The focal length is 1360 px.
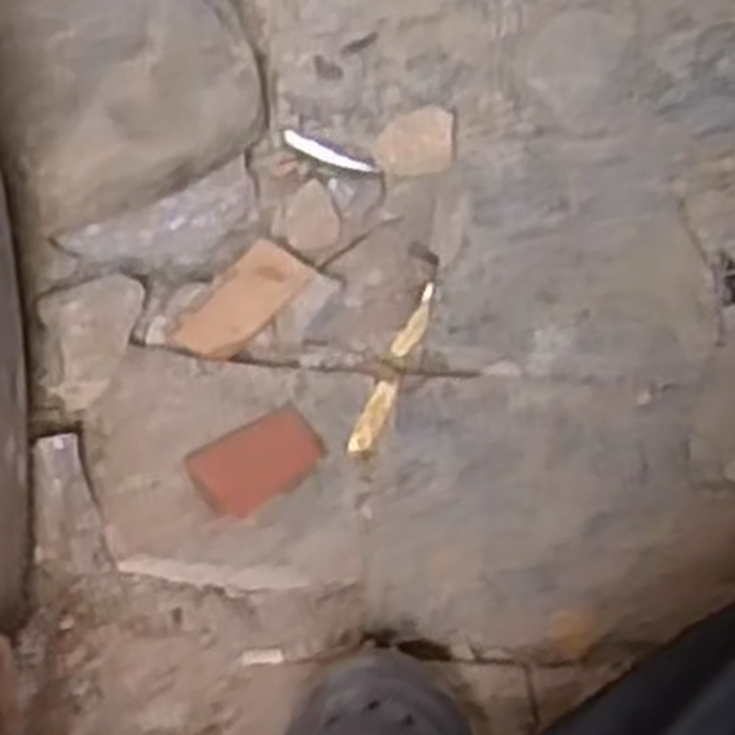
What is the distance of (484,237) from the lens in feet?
3.078

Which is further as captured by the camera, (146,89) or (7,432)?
(146,89)

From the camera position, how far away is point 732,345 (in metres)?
0.871

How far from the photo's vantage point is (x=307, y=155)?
1.002 m

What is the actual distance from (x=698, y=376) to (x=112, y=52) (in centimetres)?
42.9

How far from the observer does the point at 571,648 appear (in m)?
0.781

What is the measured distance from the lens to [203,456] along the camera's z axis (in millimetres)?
857

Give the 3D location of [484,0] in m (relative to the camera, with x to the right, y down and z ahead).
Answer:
(0.088, -0.276, 1.028)

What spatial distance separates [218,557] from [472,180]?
1.074ft

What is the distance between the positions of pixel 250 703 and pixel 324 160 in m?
0.406

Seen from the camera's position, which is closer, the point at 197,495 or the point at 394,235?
the point at 197,495

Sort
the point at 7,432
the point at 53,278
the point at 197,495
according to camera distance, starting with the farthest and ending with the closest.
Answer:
1. the point at 53,278
2. the point at 197,495
3. the point at 7,432

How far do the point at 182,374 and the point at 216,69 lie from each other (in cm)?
20.2

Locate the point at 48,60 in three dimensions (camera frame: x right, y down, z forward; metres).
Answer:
(-0.206, -0.199, 0.909)

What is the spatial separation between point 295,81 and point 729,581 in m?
0.482

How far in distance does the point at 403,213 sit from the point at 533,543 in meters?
0.284

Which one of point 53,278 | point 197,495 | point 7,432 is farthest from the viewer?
point 53,278

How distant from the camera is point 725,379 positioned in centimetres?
86.5

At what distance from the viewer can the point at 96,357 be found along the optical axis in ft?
2.957

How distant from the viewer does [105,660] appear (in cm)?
82.6

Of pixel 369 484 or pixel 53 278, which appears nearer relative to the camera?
pixel 369 484

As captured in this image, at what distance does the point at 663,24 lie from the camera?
0.969 meters

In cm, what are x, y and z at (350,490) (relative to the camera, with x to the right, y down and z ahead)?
(-1.0, 7.8, 85.8)
